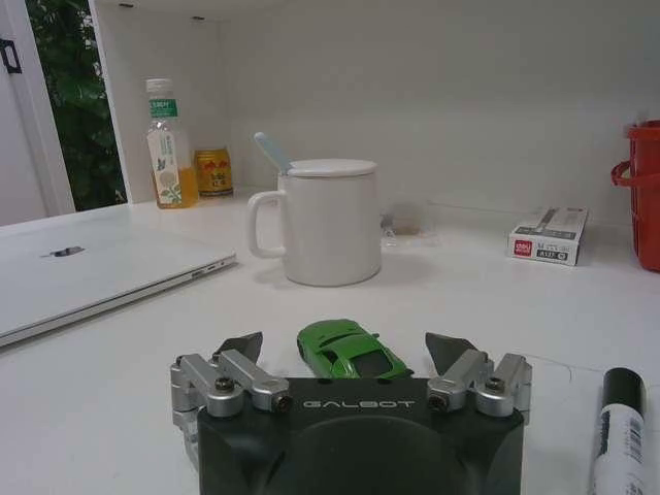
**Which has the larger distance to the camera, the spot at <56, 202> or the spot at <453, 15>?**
the spot at <56, 202>

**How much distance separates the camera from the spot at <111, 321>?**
11.8 inches

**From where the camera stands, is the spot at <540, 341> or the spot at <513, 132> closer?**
the spot at <540, 341>

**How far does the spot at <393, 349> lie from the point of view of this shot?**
9.7 inches

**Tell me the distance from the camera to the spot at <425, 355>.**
9.4 inches

